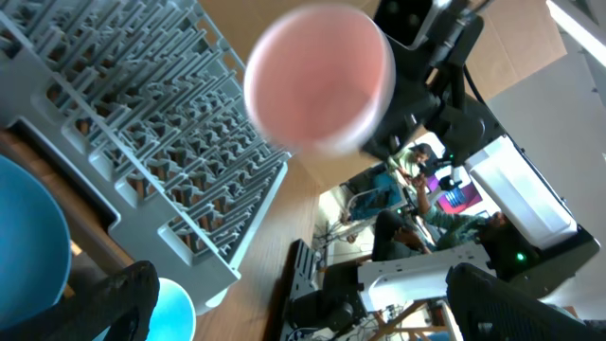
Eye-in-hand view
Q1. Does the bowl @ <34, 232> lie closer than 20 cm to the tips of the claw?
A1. No.

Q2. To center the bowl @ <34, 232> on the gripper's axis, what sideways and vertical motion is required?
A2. 25.2 cm to the left / 10.5 cm down.

